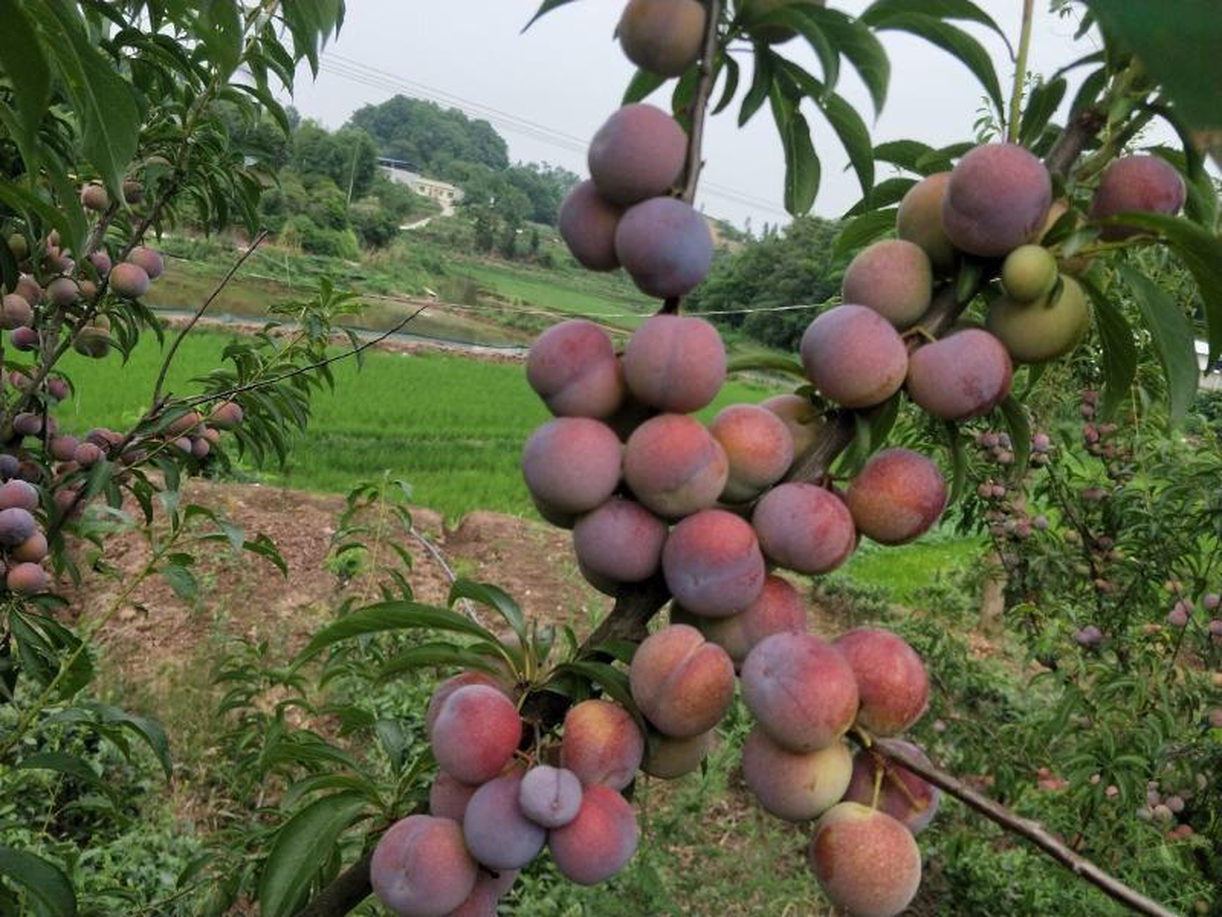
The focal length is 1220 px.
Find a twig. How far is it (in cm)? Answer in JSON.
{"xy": [300, 370], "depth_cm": 105.8}
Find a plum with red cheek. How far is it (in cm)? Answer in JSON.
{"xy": [799, 691], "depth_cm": 42.1}
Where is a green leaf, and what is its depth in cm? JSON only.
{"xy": [391, 624], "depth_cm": 52.6}
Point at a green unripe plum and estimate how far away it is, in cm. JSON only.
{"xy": [1040, 324], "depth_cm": 46.7}
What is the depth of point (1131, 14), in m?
0.213
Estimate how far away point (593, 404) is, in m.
0.471
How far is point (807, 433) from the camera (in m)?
0.492
